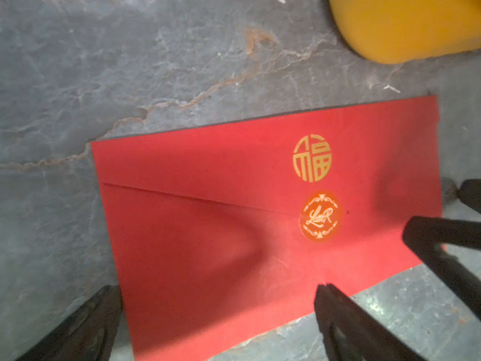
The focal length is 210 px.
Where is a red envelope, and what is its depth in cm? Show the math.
Pixel: (253, 210)
Edge pixels: (263, 118), (292, 320)
Span in the image = √((292 - 263)² + (320 - 118)²) = 204 px
True span ≈ 11.0 cm
Distance = focal length · true span / span in the image = 210 · 11.0 / 204 = 11.3 cm
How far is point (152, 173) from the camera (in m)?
0.10
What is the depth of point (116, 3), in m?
0.09
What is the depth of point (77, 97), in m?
0.09
